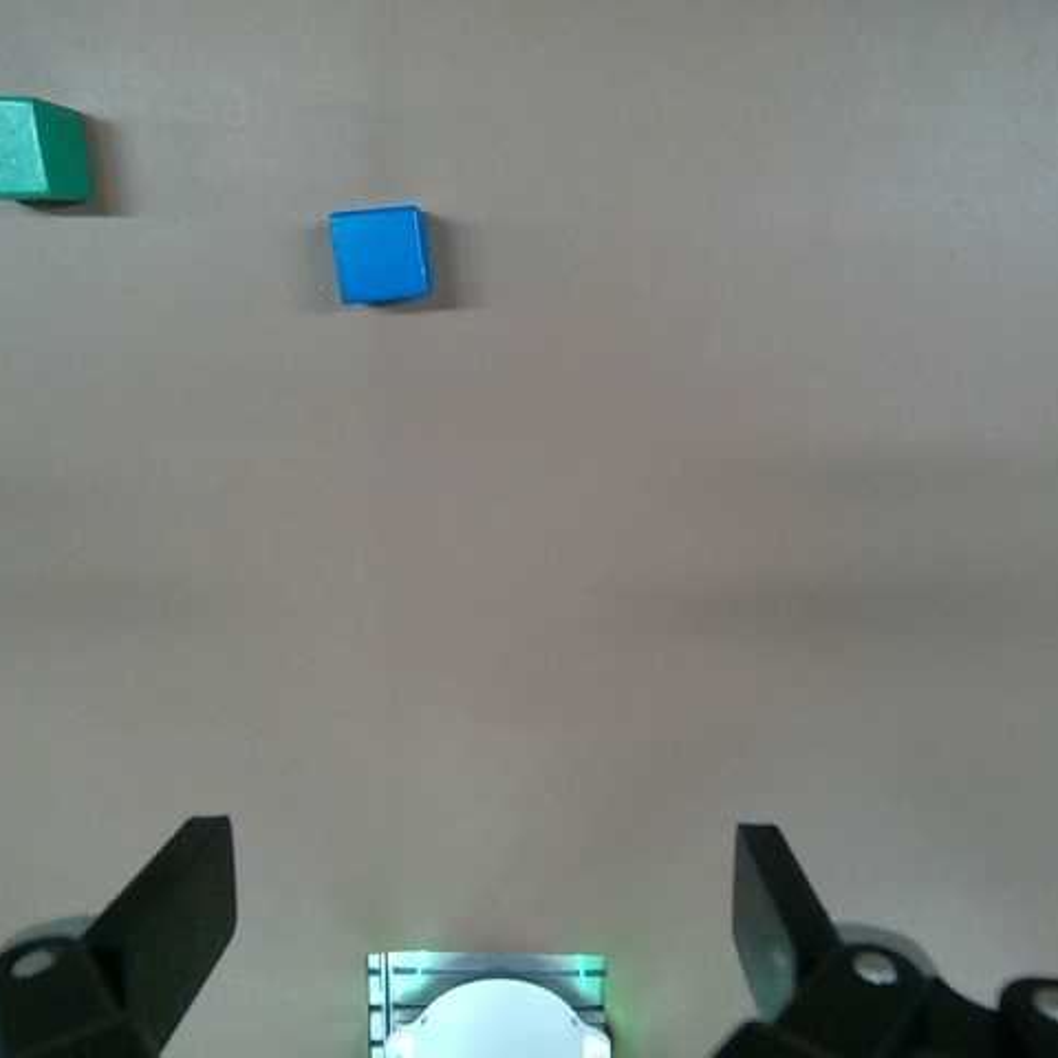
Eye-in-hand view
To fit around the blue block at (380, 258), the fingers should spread 5.4 centimeters.
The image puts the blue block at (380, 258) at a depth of 47.0 centimeters.
